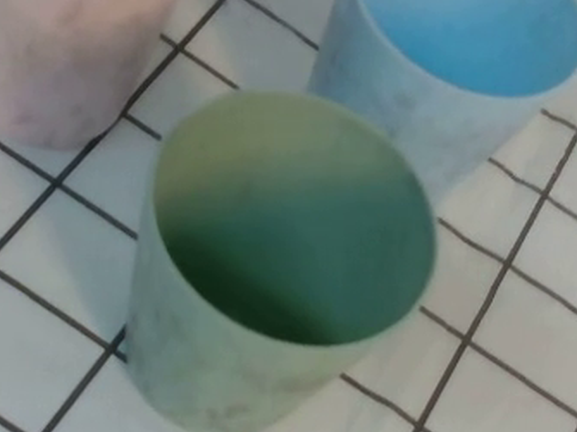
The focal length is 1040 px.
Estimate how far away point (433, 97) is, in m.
0.303
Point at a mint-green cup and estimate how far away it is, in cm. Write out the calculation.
Pixel: (288, 228)
Edge pixels: (265, 426), (305, 95)
Size in pixels = sqrt((305 - 265)**2 + (426 - 95)**2) = 333 px
Actual size ~ 9.8 cm
Depth = focal length * actual size / size in pixels = 1040 * 9.8 / 333 = 30.6 cm
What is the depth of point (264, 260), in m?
0.333
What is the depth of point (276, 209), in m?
0.313
